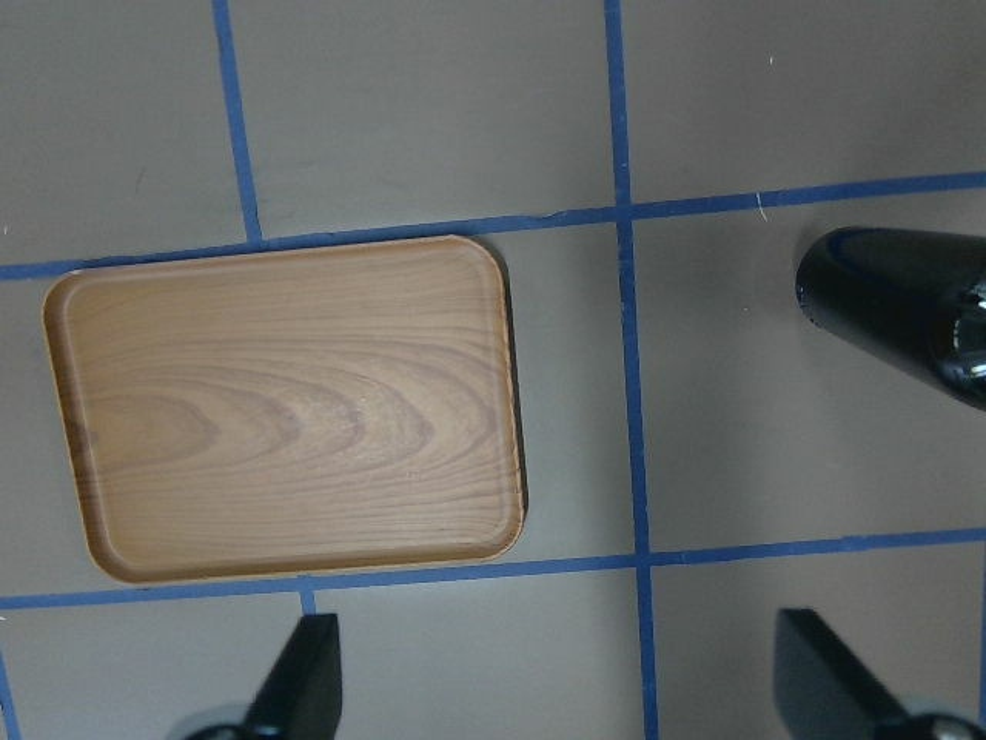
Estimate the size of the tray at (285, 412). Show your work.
Physical size ≈ 31.2 cm
Edges: (67, 432), (514, 393)
Apparent size = √((514 − 67)² + (432 − 393)²) = 449 px
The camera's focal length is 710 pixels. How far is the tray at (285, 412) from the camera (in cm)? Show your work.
Depth = focal length × physical size ÷ apparent size = 710 × 31.2 ÷ 449 = 49.3 cm
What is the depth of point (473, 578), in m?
0.510
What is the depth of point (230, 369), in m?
0.486
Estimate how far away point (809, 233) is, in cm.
46.0
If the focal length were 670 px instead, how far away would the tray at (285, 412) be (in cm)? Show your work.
Depth = focal length × physical size ÷ apparent size = 670 × 31.2 ÷ 449 = 46.6 cm
